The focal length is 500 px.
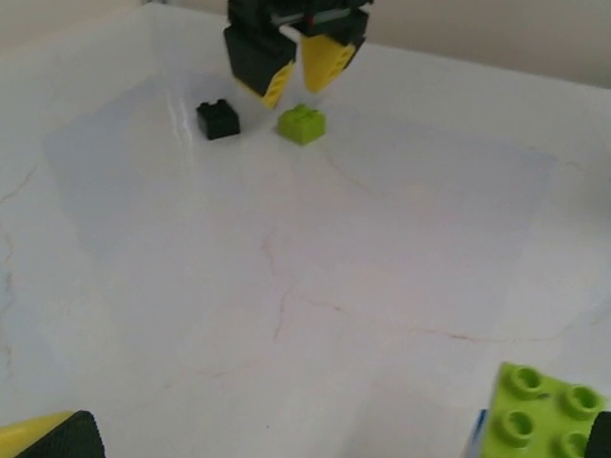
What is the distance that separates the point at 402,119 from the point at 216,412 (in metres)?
0.349

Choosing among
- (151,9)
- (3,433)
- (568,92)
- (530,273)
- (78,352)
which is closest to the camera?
(3,433)

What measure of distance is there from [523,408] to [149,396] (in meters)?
0.196

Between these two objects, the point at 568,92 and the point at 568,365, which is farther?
the point at 568,92

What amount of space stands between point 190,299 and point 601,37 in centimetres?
56.7

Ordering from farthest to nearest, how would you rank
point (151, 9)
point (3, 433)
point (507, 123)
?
point (151, 9) → point (507, 123) → point (3, 433)

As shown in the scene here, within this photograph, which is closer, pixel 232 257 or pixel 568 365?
pixel 568 365

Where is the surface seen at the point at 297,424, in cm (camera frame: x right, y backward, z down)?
(-0.4, -24.9, 9.9)

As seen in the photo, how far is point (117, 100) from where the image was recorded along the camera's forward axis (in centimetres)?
53.3

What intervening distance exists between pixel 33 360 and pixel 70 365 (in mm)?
22

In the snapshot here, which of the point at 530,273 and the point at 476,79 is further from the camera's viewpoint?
the point at 476,79

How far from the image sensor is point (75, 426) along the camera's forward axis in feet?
0.287

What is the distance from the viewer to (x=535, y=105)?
52.6cm

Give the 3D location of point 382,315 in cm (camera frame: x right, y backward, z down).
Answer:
(4.7, -30.4, 5.3)

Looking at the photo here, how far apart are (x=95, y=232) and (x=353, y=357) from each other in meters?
0.210

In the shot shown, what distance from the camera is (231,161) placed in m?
0.442

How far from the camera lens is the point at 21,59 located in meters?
0.612

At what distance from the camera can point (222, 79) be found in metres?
0.574

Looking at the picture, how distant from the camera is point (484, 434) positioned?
136 millimetres

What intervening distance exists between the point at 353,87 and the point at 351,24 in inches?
6.21

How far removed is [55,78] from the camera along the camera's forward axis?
1.879ft

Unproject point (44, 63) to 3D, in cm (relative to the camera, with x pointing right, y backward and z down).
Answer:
(-30.3, -60.7, -19.2)

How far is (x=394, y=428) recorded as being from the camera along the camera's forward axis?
0.810 ft
